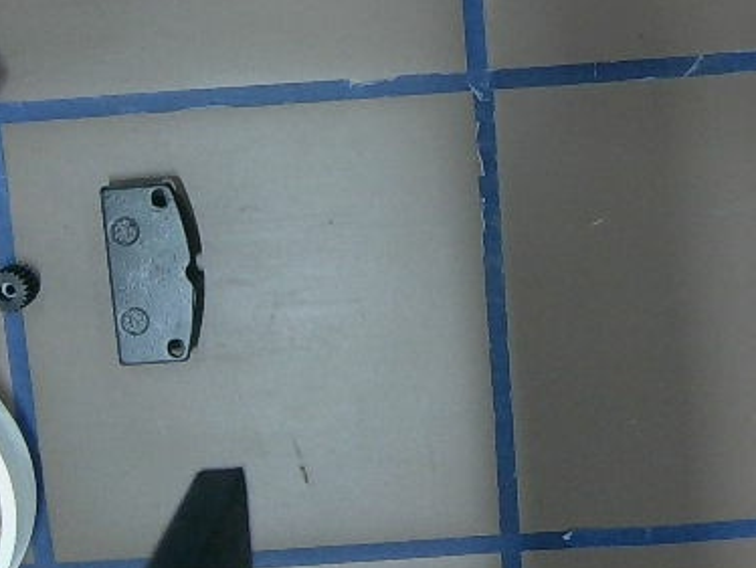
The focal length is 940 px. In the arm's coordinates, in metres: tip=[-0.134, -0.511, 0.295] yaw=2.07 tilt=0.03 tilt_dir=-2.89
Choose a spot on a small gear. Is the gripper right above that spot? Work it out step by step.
Small gear: pixel (15, 286)
Spot straight below the gripper: (480, 213)
Error right in the picture ≈ -0.227 m
Error up in the picture ≈ -0.029 m
Picture right, in the arm's axes = (cos(yaw), sin(yaw)) = (cos(2.07), sin(2.07)) = (-0.479, 0.878)
Picture up, in the arm's axes = (-sin(yaw), cos(yaw)) = (-0.878, -0.479)
Move = error right × picture right + error up × picture up = -0.227 × (-0.479, 0.878) + (-0.029) × (-0.878, -0.479) = (0.134, -0.185) m
New position = tip + move = (-0.134, -0.511) + (0.134, -0.185) = (0.000, -0.696) m
Length of the move = √(0.134² + (-0.185)²) = 0.228 m
Lined up (within 0.02 m)? 0.228 ≥ 0.02, so no
